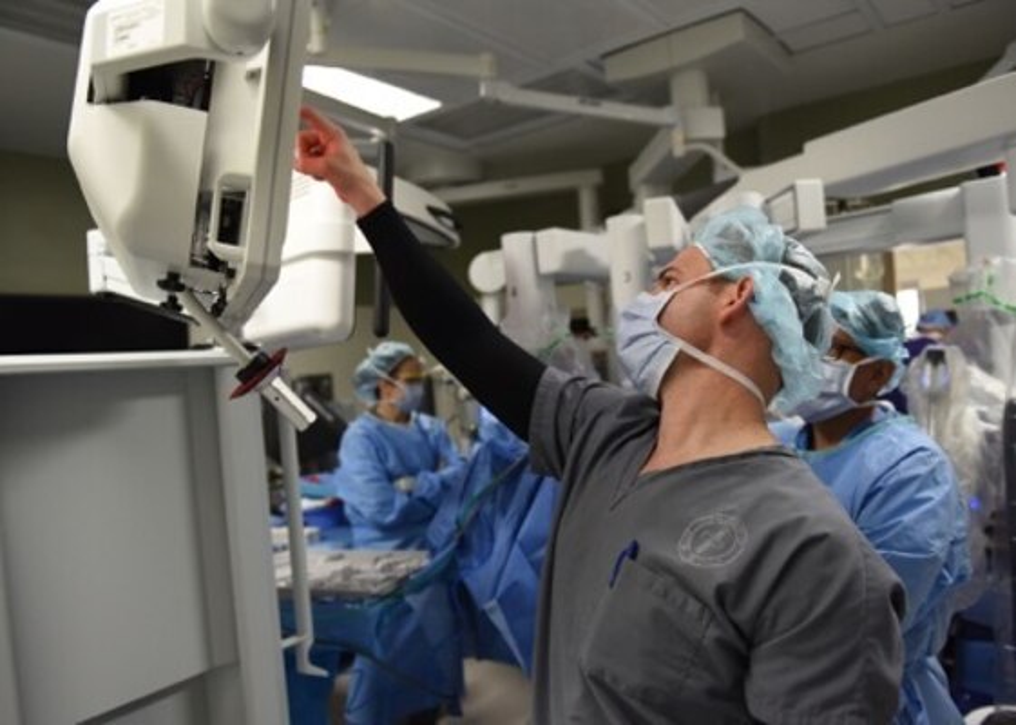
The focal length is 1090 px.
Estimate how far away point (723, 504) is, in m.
1.388
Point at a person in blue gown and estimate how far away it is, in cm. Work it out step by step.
Position in the image: (393, 454)
Endpoints: (393, 341), (393, 548)
Size in the image = 548 - 341 = 207 px
Actual size ≈ 68.3 cm
Distance = focal length * actual size / size in the image = 1090 * 68.3 / 207 = 359.6 cm
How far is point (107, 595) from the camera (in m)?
1.560
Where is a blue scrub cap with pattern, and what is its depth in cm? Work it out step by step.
Position in the image: (777, 294)
Endpoints: (738, 207), (819, 386)
Size in the image = sqrt((819 - 738)^2 + (386 - 207)^2) = 196 px
Actual size ≈ 28.4 cm
Distance = focal length * actual size / size in the image = 1090 * 28.4 / 196 = 157.9 cm
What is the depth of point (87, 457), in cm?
154.6
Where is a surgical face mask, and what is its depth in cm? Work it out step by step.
Position in the image: (663, 345)
Endpoints: (620, 319), (765, 399)
Size in the image = sqrt((765 - 620)^2 + (399 - 319)^2) = 166 px
Actual size ≈ 23.8 cm
Distance = focal length * actual size / size in the image = 1090 * 23.8 / 166 = 156.3 cm
